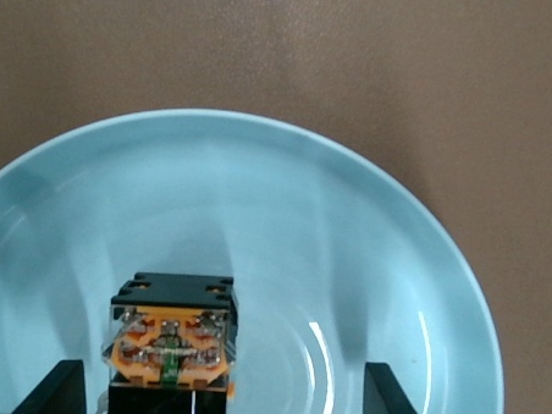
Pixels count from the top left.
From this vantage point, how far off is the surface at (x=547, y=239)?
about 15.8 cm

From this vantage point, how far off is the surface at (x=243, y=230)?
about 15.0 cm

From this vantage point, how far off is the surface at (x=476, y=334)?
about 14.6 cm

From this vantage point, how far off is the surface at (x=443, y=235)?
about 13.9 cm

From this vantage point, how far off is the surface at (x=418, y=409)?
about 16.0 cm

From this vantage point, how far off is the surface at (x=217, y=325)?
about 12.7 cm

